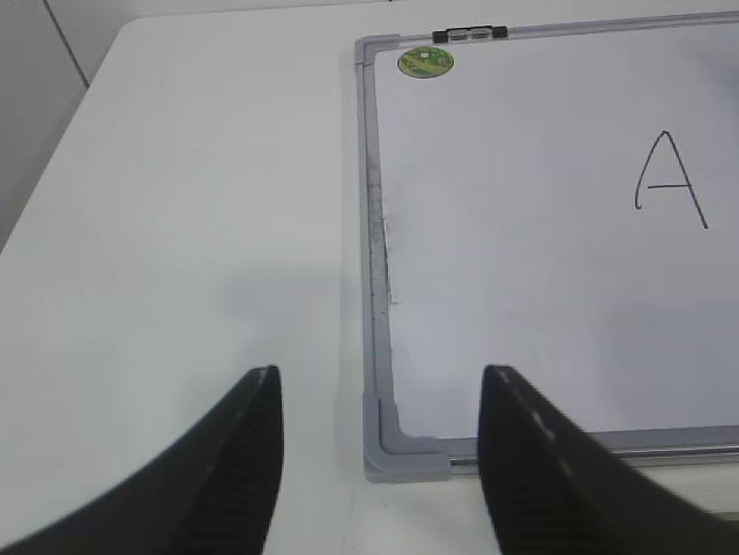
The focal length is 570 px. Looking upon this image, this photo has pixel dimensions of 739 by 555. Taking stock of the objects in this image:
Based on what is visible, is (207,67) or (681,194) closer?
(681,194)

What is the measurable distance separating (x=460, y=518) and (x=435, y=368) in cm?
8.6

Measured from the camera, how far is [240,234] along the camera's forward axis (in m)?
0.444

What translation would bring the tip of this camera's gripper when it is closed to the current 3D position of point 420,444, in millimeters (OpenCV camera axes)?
(26, 69, 199)

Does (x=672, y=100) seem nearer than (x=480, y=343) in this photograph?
No

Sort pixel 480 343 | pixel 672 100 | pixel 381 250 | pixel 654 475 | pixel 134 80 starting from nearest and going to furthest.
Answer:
pixel 654 475 → pixel 480 343 → pixel 381 250 → pixel 672 100 → pixel 134 80

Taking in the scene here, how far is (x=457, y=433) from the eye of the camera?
12.75 inches

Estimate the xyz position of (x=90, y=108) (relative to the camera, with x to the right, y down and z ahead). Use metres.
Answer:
(-0.277, -0.149, 0.569)

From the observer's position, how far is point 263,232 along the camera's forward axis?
0.443 meters

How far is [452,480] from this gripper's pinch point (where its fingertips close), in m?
0.216

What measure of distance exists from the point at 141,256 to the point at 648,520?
0.424m

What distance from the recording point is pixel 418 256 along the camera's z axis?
1.344 feet

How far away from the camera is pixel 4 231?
2.374ft

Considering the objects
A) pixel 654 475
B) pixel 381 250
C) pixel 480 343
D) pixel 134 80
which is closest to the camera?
pixel 654 475

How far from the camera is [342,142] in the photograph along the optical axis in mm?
507

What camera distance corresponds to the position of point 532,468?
3.39 inches

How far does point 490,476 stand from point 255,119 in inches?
18.94

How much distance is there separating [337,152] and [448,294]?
18.3 cm

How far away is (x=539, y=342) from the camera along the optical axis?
0.358 m

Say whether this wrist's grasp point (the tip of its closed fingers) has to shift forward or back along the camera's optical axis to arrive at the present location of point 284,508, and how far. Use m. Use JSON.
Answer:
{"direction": "forward", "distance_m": 0.190}

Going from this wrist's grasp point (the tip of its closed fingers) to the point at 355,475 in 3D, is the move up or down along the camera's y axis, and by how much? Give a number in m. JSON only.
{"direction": "down", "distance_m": 0.086}

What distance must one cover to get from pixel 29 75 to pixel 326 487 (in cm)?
65.0

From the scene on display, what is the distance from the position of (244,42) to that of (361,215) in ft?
1.016

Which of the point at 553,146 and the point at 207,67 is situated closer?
the point at 553,146

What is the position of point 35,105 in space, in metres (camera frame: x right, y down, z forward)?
(-0.418, -0.191, 0.717)

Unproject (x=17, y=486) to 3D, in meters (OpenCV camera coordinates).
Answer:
(-0.201, 0.130, 0.327)

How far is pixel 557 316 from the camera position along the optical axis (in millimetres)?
369
